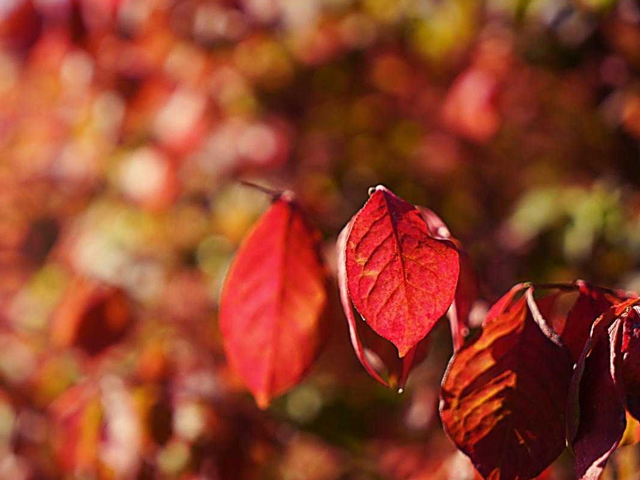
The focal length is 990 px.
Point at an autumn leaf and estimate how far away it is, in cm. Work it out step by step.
Location: (274, 302)
Edges: (263, 407), (286, 196)
Size in the image = sqrt((286 - 263)^2 + (407 - 196)^2) = 212 px
Physical size: about 5.3 cm
Distance = focal length * physical size / size in the image = 990 * 5.3 / 212 = 24.8 cm
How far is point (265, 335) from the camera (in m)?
0.247
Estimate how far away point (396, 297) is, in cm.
20.9
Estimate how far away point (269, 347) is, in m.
0.247
